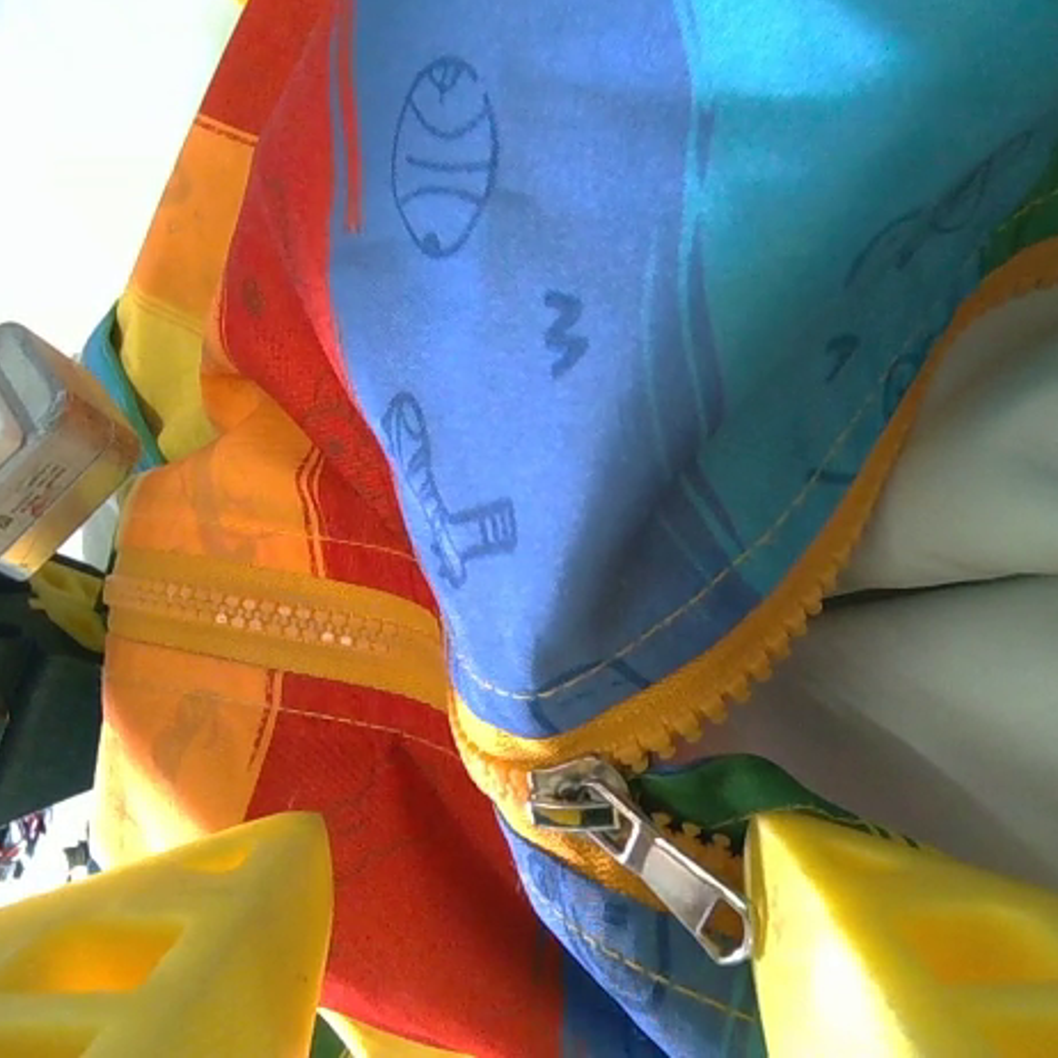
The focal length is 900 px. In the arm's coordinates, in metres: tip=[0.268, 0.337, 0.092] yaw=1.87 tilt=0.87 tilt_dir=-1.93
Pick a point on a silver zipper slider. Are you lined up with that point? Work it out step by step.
Silver zipper slider: pixel (589, 793)
Spot straight below the gripper: (560, 850)
Offset right in the picture ≈ 0.003 m
Offset up in the picture ≈ 0.007 m
Picture right, in the arm's axes = (cos(yaw), sin(yaw)) = (cos(1.87), sin(1.87)) = (-0.295, 0.956)
Picture up, in the arm's axes = (-sin(yaw), cos(yaw)) = (-0.956, -0.295)
Move = offset right × picture right + offset up × picture up = 0.003 × (-0.295, 0.956) + 0.007 × (-0.956, -0.295) = (-0.008, 0.001) m
Target = tip + move = (0.268, 0.337) + (-0.008, 0.001) = (0.260, 0.338) m
Length of the move = √((-0.008)² + 0.001²) = 0.008 m
Lined up (within 0.02 m)? 0.008 < 0.02, so yes
